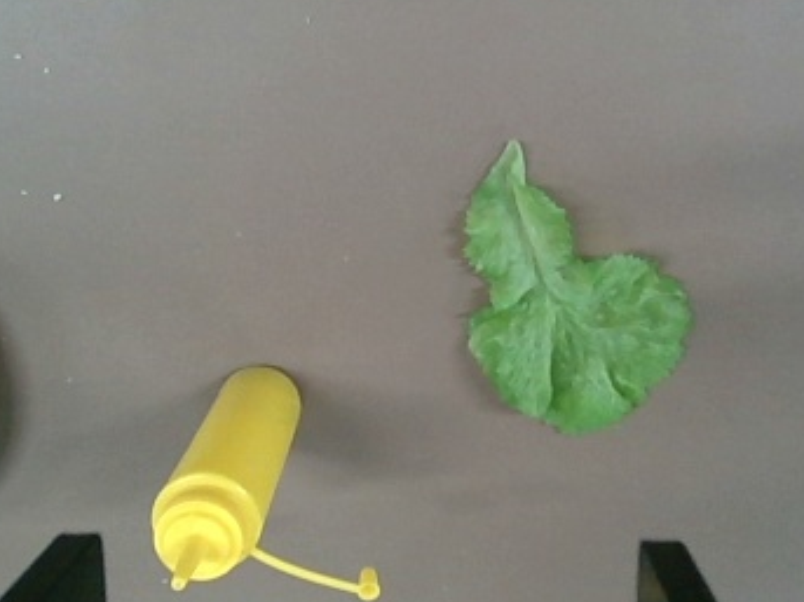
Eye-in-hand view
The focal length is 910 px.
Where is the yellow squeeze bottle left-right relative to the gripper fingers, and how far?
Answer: 8.3 centimeters to the left
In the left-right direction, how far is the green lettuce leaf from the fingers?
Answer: 9.1 centimeters to the right
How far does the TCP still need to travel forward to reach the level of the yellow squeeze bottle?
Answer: roughly 21.0 centimeters
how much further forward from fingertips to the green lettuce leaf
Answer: roughly 34.3 centimeters
